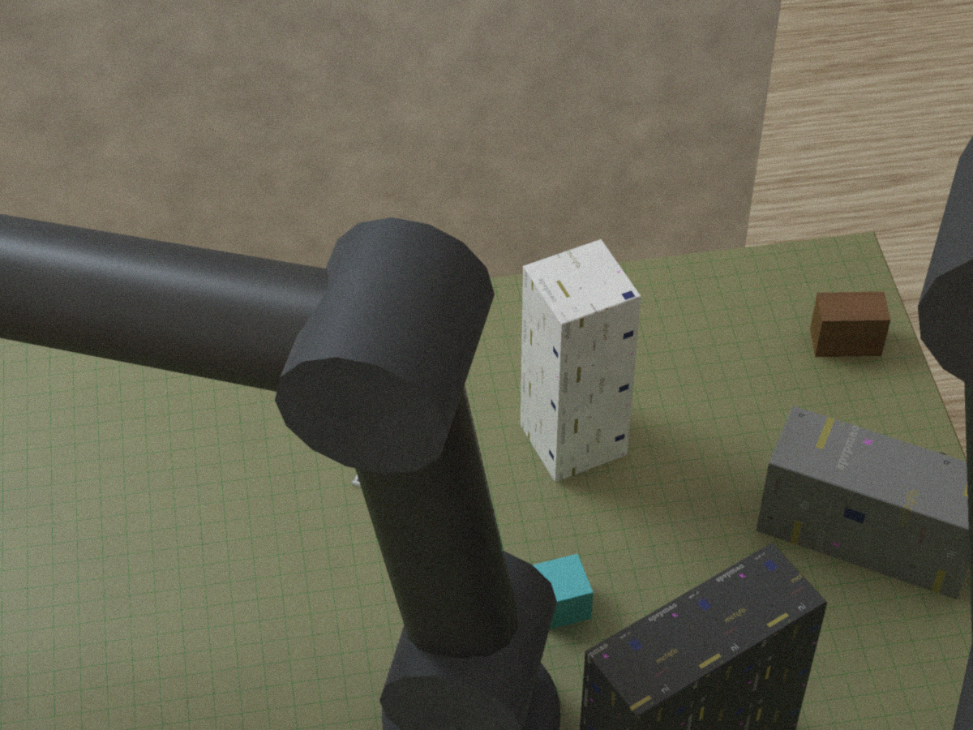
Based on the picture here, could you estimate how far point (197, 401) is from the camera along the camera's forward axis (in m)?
1.60

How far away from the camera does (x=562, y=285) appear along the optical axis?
1416 mm

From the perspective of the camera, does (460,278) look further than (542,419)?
No

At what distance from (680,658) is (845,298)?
509mm

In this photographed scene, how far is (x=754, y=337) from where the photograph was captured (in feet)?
5.39

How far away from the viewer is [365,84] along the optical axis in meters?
1.97

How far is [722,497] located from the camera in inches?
60.33

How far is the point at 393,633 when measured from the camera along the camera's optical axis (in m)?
1.45

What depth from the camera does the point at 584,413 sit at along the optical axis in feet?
4.88

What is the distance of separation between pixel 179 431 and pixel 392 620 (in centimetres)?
26.3

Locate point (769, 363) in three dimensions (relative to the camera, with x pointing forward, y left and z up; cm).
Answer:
(162.4, -24.5, 0.1)

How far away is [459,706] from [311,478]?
340 mm

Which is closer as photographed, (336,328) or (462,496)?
(336,328)

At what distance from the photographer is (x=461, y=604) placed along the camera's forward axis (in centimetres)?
120.5

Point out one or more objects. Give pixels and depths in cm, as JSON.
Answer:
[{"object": "block", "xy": [850, 324], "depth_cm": 159.6}, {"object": "cube", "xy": [568, 590], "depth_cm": 143.1}]

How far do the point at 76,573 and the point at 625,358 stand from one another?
0.47 metres

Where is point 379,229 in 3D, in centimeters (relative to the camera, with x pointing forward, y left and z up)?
(107.0, 6.1, 7.7)

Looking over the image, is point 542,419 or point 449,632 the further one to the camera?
point 542,419
